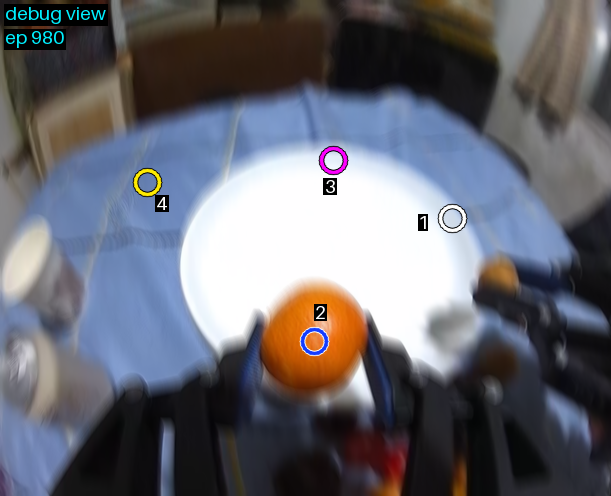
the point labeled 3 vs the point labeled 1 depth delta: 45 millimeters
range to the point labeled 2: 84 millimeters
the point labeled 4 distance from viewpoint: 289 millimeters
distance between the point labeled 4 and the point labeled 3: 236 millimeters
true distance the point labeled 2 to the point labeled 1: 214 millimeters
